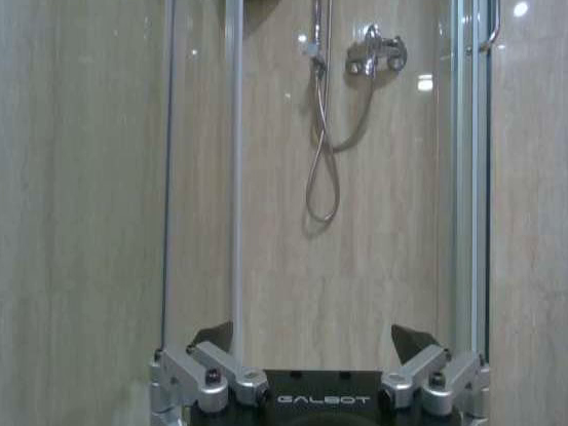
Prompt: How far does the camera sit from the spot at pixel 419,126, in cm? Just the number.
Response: 105.6

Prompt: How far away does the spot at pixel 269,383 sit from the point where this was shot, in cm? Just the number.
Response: 14.3

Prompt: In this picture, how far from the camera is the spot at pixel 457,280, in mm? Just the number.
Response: 668

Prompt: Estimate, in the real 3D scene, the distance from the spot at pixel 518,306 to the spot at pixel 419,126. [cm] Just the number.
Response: 49.2

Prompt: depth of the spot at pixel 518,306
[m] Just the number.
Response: 0.925

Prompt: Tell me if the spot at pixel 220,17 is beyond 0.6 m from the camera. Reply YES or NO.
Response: YES

